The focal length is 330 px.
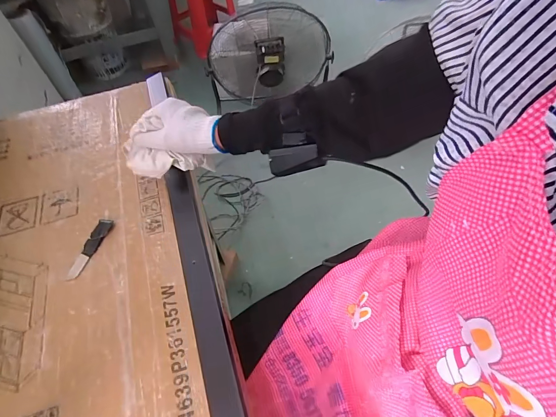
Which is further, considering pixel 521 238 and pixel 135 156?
pixel 135 156

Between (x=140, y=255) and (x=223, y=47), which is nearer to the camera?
(x=140, y=255)

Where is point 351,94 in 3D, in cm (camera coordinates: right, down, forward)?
(8.3, -12.9, 37.6)

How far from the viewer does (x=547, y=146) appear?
17.7cm

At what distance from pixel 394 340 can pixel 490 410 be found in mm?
100

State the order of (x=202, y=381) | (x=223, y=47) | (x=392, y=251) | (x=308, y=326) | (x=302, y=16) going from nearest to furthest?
(x=202, y=381) < (x=392, y=251) < (x=308, y=326) < (x=302, y=16) < (x=223, y=47)

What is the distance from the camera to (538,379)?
17.4 cm

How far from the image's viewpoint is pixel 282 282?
1.24 meters

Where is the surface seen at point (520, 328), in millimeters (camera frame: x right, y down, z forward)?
(121, 60, 171)

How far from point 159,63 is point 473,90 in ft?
7.13

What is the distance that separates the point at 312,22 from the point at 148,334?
1.32m

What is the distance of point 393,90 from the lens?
0.36 meters

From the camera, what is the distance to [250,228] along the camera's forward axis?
130.2 centimetres

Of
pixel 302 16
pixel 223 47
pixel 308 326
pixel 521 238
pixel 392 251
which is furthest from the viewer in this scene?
pixel 223 47

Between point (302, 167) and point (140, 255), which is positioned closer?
point (302, 167)

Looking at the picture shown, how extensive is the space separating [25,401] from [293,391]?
0.32 m

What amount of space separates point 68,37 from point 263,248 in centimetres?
148.5

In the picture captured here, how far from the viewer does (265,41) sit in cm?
124.1

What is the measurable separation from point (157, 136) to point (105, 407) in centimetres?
34.1

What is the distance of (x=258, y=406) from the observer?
1.403 feet

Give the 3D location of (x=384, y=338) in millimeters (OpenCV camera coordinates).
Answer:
(112, 139, 357)

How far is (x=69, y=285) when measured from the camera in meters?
0.44

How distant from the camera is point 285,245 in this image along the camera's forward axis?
1.29m
